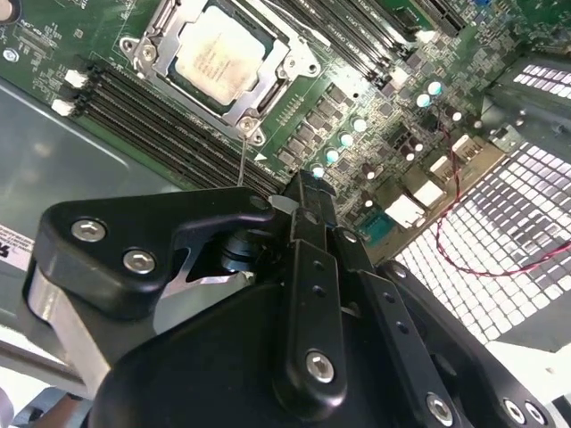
(1) Give me the range from the camera to the cpu cover at (x=268, y=93). No need to be exact. Use a full sentence.
Solution: In this image, the depth of the cpu cover at (x=268, y=93) is roughly 9 inches.
(2) I'm wondering how far the cpu cover at (x=268, y=93) is from the thin metal locking lever at (x=242, y=160). No need to be exact. Use a full sentence.
Solution: The cpu cover at (x=268, y=93) lies at a distance from the thin metal locking lever at (x=242, y=160) of about 2 inches.
(3) Depth reading at the thin metal locking lever at (x=242, y=160)? No need to be exact. Use a full sentence.
Solution: The distance between the lens and the thin metal locking lever at (x=242, y=160) is 9 inches.
(4) Camera distance of the point at (x=546, y=38)? No need to be exact. Use a full sentence.
Solution: In camera coordinates, the point at (x=546, y=38) has a depth of 7 inches.
(5) Can you tell how far the point at (x=275, y=204) is from the camera? No need to be exact. Use a full sentence.
Solution: The camera sees the point at (x=275, y=204) at a depth of 5 inches.
(6) Which one is farther, camera-wise: the point at (x=396, y=46) or the point at (x=48, y=304)? Use a full sentence.
Solution: Of the two, the point at (x=396, y=46) and the point at (x=48, y=304), the farther is the point at (x=396, y=46).
(7) Find the distance between the point at (x=89, y=38) and the camera. No need to be exact. Use a full sentence.
Solution: Looking through the camera, the point at (x=89, y=38) is about 8 inches away.
(8) Need depth of the point at (x=356, y=67) from the camera. No need to be exact. Use a full sentence.
Solution: The distance between the lens and the point at (x=356, y=67) is 8 inches.
